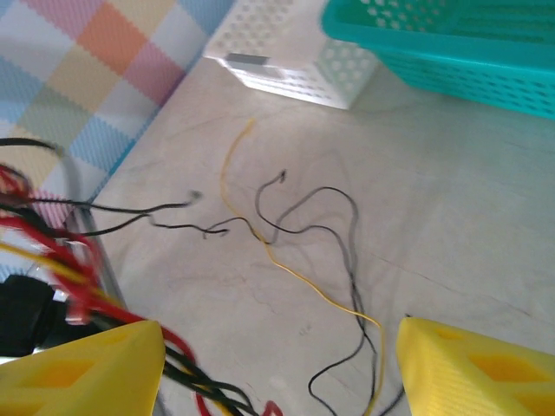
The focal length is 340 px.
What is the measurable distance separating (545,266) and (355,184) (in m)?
0.155

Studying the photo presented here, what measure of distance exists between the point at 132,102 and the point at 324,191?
49.6cm

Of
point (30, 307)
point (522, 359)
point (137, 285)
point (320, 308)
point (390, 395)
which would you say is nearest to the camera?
point (522, 359)

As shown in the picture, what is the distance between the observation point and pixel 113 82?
626 mm

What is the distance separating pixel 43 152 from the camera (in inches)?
24.18

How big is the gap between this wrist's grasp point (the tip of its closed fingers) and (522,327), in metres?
0.195

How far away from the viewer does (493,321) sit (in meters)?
0.217

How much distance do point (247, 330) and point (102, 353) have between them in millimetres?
266

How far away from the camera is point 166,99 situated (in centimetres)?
69.6

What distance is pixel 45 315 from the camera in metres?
0.393

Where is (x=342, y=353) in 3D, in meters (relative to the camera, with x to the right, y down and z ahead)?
(0.054, 0.113, 0.265)

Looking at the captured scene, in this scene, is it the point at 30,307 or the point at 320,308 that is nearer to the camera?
the point at 320,308

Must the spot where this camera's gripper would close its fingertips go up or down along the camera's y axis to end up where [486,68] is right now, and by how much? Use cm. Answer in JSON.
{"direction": "up", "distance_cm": 11.1}

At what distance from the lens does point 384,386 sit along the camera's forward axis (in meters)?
0.239

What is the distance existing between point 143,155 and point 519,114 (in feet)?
1.796

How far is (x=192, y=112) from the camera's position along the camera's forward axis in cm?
56.5

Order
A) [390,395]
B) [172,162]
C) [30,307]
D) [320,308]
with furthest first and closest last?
[172,162], [30,307], [320,308], [390,395]

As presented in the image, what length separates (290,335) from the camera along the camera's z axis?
297 mm

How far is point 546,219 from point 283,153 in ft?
0.830

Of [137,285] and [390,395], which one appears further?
[137,285]

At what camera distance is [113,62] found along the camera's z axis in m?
0.612

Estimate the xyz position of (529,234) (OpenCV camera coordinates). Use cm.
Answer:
(17.1, 1.7, 22.5)

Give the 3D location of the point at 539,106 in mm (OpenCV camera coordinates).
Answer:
(180, -70, 228)

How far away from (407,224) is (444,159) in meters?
0.063

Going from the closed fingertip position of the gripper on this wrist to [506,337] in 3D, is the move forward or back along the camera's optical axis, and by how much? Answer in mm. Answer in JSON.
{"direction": "forward", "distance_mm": 118}

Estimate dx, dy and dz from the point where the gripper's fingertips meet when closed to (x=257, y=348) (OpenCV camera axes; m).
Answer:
(-0.016, 0.093, 0.218)

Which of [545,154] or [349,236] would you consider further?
[349,236]
